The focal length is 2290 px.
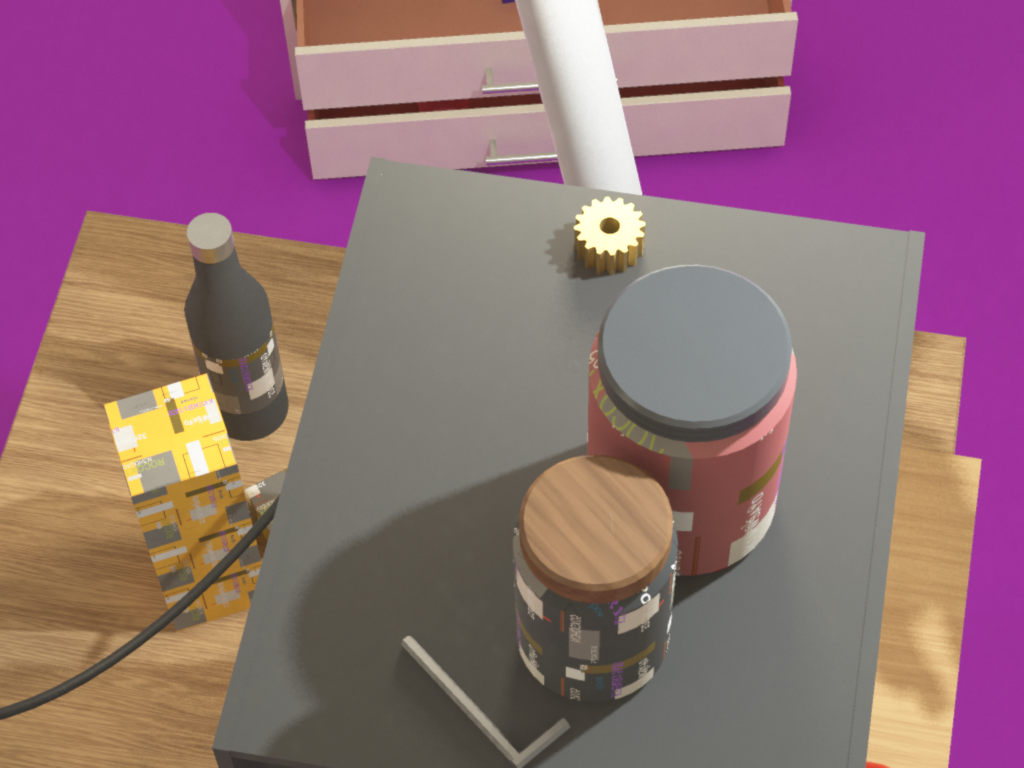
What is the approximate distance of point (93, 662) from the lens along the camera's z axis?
163.3 centimetres

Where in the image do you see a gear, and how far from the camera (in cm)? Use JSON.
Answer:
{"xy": [609, 236], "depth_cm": 108.2}

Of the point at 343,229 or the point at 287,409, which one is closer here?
the point at 287,409

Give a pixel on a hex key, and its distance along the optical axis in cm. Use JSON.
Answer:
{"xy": [479, 715], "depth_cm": 96.9}

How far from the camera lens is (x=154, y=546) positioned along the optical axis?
5.029 feet

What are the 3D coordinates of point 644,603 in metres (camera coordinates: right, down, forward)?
(0.052, 0.086, 0.903)

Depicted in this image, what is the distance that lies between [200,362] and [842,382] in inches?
27.63

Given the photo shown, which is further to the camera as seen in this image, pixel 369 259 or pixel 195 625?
pixel 195 625

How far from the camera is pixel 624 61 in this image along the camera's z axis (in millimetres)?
2736

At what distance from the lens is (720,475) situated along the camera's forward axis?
3.041ft

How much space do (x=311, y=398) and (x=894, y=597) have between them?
70.9 centimetres

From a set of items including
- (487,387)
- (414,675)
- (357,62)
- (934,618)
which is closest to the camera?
(414,675)

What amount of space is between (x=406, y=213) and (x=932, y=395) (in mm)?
729

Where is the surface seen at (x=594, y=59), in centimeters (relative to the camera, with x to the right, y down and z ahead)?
(4.9, -19.1, 135.3)

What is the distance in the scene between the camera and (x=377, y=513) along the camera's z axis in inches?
40.41

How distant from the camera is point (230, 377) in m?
1.648

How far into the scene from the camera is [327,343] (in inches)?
42.26

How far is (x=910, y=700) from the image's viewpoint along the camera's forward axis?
5.266 feet

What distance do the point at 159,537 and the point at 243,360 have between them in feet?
0.541
